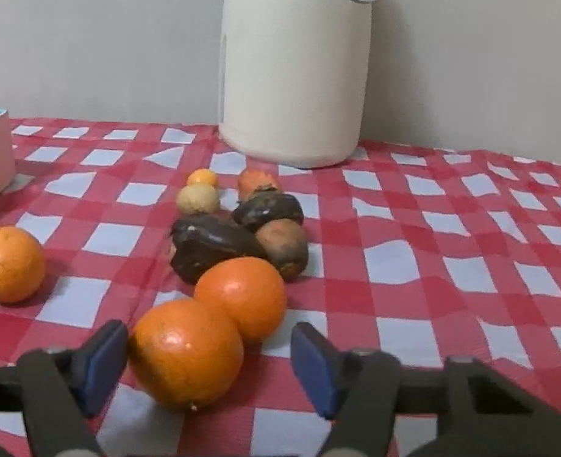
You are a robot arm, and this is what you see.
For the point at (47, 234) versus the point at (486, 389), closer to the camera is the point at (486, 389).
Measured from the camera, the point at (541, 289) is 0.258 meters away.
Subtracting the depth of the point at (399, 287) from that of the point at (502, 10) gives 0.184 meters.
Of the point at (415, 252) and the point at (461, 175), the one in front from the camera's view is the point at (415, 252).
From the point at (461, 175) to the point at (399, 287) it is 0.196 meters.
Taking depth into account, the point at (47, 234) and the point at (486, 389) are 0.258 meters apart.
